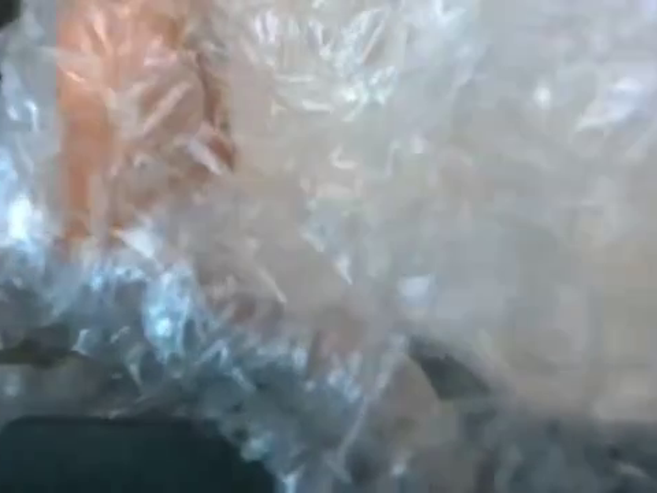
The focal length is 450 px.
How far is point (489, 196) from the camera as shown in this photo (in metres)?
0.21

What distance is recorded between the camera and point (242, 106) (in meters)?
0.21

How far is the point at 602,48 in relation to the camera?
0.700 feet

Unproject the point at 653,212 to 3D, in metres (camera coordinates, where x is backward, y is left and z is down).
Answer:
(-0.208, -0.145, -0.015)

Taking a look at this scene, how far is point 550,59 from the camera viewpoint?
0.21 m

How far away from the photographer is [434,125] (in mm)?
211

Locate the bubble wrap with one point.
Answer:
[379,234]

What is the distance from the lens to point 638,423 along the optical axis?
0.20 meters

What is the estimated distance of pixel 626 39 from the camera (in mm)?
214

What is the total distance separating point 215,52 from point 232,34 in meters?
0.01

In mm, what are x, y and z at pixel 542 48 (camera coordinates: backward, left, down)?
(-213, -100, -92)

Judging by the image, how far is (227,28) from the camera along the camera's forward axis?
21.2 centimetres
